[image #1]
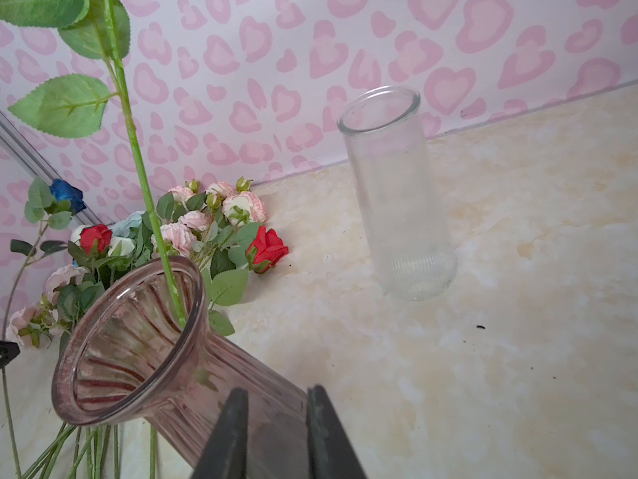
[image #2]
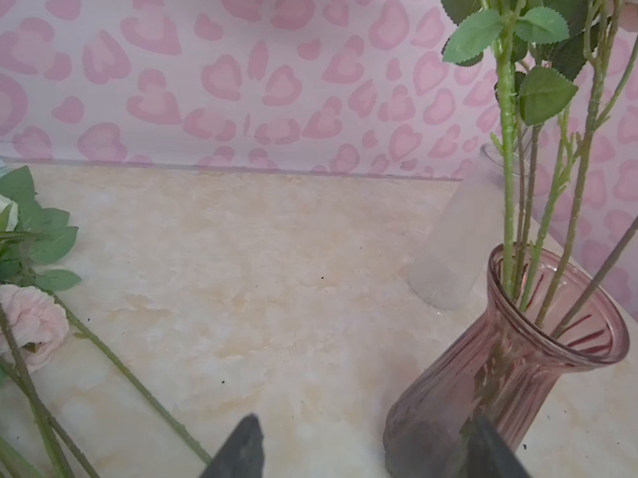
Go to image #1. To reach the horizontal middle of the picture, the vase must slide right.
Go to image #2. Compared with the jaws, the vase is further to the right in the image.
